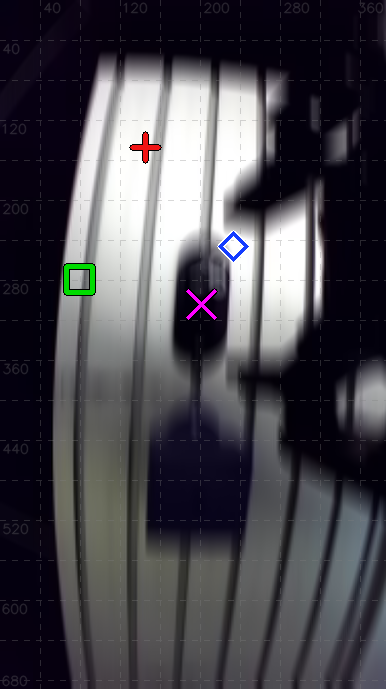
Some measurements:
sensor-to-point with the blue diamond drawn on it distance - 34 cm
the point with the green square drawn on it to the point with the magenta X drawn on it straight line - 11 cm
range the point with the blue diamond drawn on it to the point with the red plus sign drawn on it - 13 cm
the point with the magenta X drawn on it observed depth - 33 cm
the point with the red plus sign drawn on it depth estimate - 33 cm
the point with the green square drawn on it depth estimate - 33 cm
